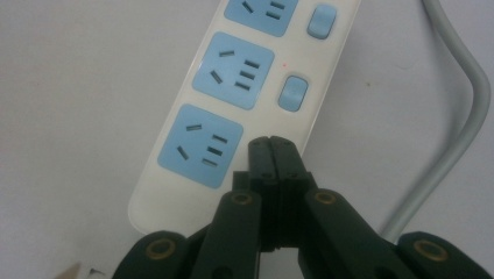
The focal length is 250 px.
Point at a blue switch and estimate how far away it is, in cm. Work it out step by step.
Location: (294, 91)
Opposite edges: (287, 110), (299, 77)
Span in pixels = sqrt((299 - 287)**2 + (110 - 77)**2) = 35 px
True span ~ 1.8 cm
Distance = focal length * true span / span in pixels = 250 * 1.8 / 35 = 12.9 cm
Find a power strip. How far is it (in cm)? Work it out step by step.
Location: (256, 84)
Opposite edges: (183, 85), (306, 141)
Span in pixels = sqrt((306 - 183)**2 + (141 - 85)**2) = 135 px
True span ~ 6.8 cm
Distance = focal length * true span / span in pixels = 250 * 6.8 / 135 = 12.6 cm
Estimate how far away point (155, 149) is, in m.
0.126
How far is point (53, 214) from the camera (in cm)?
15.1
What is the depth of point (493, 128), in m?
0.156
